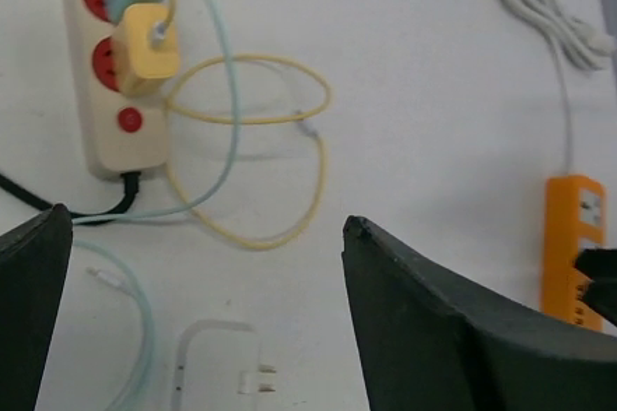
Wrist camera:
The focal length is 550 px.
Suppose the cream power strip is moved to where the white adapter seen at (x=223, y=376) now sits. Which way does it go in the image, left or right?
right
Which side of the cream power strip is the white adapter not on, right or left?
left
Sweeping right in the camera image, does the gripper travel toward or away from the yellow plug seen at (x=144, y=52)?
away from
